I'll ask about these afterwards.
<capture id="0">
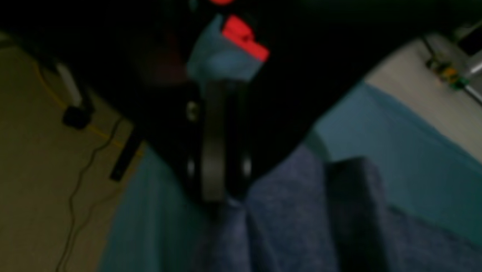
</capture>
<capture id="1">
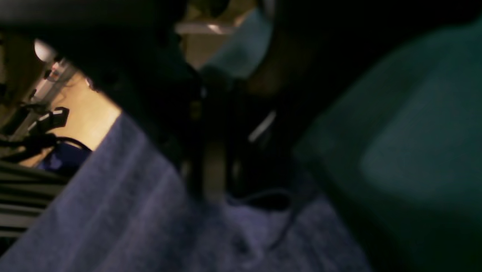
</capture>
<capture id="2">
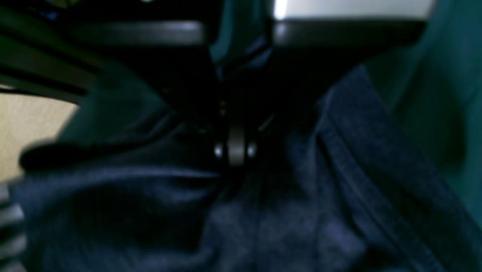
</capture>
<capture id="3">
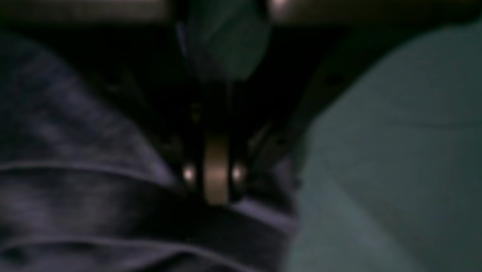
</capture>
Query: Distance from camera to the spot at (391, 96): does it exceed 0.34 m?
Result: No
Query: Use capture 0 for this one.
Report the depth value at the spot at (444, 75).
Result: 0.632 m
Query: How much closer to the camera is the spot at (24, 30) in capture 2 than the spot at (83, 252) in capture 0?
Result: 0.615 m
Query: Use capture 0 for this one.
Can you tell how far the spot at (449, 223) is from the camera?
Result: 0.250 m
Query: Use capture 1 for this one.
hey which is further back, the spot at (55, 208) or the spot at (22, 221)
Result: The spot at (22, 221)
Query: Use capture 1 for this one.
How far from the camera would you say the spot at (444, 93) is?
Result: 0.126 m
